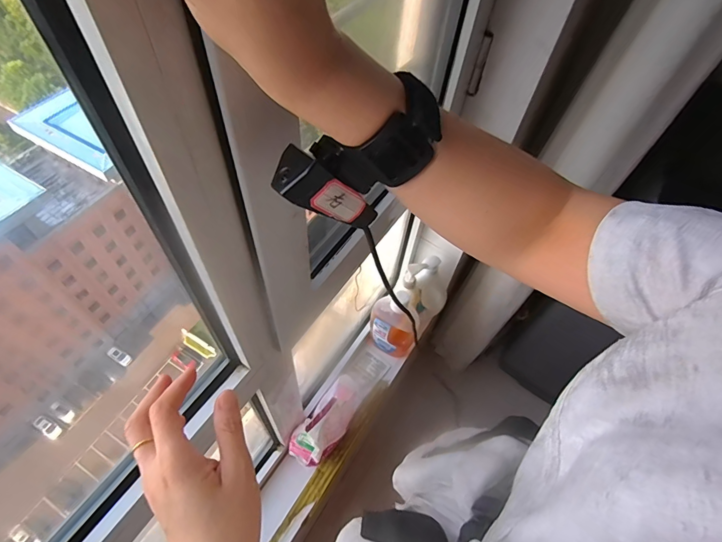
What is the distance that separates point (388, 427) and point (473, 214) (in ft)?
4.222

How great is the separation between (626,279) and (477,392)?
1240mm

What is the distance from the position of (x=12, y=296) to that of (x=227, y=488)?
16.7cm

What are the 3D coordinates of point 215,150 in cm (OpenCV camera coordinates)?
(-9.7, -8.0, 26.5)

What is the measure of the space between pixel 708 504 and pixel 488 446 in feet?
0.864

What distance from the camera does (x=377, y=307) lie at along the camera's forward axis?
3.179 feet

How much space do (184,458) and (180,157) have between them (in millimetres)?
187

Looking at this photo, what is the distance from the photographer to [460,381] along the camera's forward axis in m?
1.378

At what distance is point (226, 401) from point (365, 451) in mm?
1228

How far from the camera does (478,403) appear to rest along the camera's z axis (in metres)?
1.367

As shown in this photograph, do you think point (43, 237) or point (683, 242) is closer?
point (43, 237)

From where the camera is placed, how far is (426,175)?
23.8 cm

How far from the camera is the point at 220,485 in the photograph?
0.816 feet

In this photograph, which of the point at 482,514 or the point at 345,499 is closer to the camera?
the point at 482,514

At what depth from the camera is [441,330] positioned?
143.4 centimetres

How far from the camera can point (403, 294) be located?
894 mm

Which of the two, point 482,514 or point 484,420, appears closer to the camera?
point 482,514

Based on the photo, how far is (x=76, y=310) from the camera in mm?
189

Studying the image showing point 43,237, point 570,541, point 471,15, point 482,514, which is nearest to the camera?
point 43,237

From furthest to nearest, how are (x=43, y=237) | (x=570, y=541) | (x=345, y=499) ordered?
1. (x=345, y=499)
2. (x=570, y=541)
3. (x=43, y=237)

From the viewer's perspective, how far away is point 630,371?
0.746 ft

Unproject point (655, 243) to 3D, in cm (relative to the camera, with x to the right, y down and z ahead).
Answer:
(16.0, -1.5, 22.1)

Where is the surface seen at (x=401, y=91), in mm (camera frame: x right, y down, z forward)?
(22, -97, 217)
